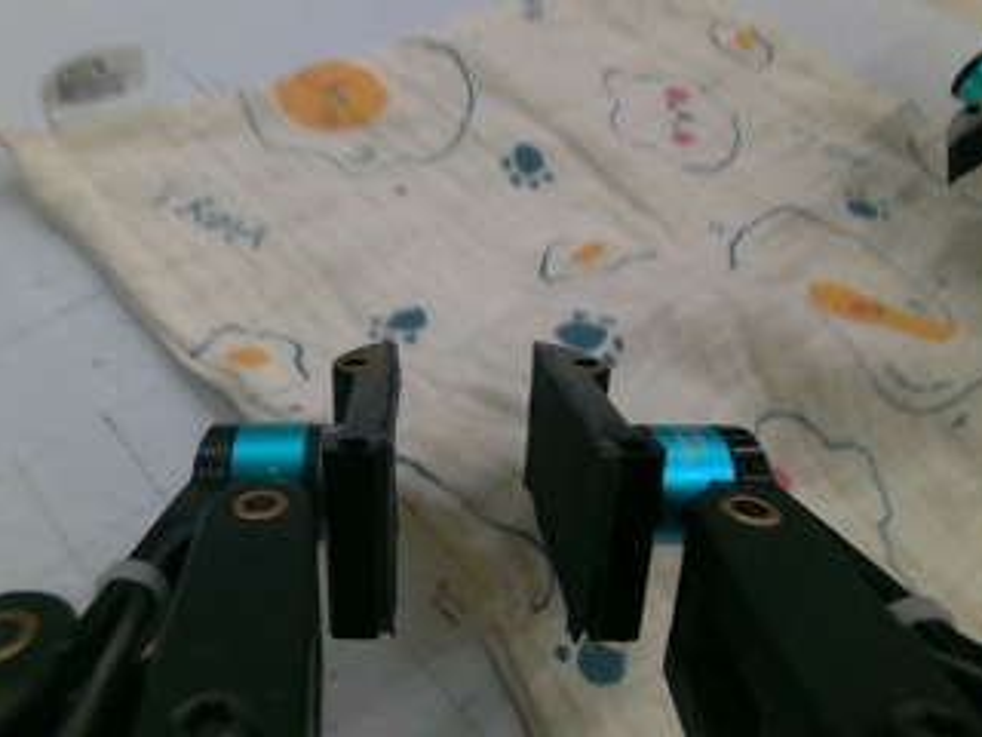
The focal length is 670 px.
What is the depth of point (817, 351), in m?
0.18
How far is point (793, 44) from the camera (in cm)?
27.8
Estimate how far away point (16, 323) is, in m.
0.16
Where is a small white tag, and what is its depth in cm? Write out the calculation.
Position in the image: (93, 84)
Endpoints: (45, 101), (144, 68)
Size in the image = √((144 − 45)² + (101 − 68)²) = 104 px
Physical size ≈ 3.2 cm
Depth = focal length × physical size ÷ size in the image = 670 × 3.2 ÷ 104 = 20.6 cm
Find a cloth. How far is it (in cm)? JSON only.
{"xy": [596, 176], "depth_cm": 21.4}
